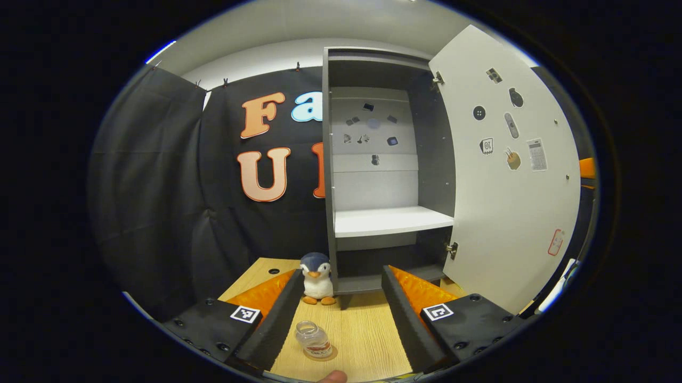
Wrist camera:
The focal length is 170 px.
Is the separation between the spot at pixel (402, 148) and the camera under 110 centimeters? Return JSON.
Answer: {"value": true}
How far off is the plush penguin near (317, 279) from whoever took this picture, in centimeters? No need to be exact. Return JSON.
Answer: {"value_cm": 48}
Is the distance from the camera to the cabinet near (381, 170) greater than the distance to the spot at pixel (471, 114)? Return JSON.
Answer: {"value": true}
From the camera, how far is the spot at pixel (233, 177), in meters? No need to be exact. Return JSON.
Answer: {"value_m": 0.85}
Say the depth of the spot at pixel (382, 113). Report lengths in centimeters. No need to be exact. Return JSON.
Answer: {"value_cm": 65}
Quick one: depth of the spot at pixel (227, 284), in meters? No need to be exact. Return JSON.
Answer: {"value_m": 0.75}
